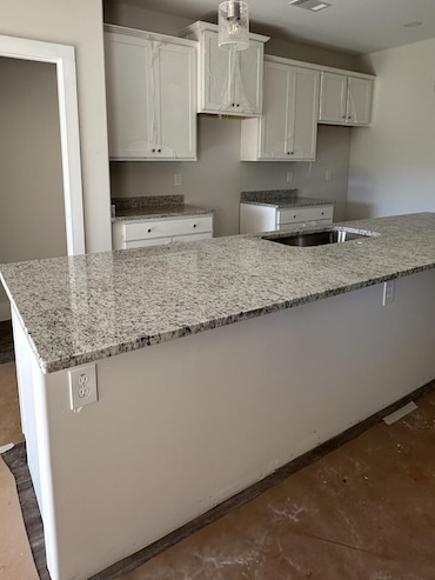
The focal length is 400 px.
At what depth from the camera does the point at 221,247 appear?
2053 mm

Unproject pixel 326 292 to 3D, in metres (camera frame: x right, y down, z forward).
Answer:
(0.39, -0.01, 1.43)

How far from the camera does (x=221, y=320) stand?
1.21 metres

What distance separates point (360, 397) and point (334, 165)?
12.8ft

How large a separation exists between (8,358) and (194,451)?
1.92m

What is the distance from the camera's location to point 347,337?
1.95 m

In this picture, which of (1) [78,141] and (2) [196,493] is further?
(1) [78,141]

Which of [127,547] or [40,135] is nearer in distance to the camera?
[127,547]

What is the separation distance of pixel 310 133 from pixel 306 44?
1.13m

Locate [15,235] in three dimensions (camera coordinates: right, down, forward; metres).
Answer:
(-1.79, -0.52, 3.48)

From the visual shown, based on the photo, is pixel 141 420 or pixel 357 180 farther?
pixel 357 180

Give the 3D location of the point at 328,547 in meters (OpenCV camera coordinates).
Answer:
(0.40, 0.90, 1.61)

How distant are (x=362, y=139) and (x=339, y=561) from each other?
16.1 ft

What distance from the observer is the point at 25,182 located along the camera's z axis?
11.1ft

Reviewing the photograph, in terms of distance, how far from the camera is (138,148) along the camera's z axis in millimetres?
3251

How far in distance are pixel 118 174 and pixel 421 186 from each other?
3.56m

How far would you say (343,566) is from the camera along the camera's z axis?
1548mm

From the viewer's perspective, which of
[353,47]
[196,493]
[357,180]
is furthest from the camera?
[357,180]

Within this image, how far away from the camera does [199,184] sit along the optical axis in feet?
13.5

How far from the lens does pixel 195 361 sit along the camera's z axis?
4.81ft

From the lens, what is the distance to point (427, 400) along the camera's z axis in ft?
8.06

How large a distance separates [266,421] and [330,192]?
4.26 meters

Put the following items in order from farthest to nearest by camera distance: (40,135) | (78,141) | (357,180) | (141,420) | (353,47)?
1. (357,180)
2. (353,47)
3. (40,135)
4. (78,141)
5. (141,420)
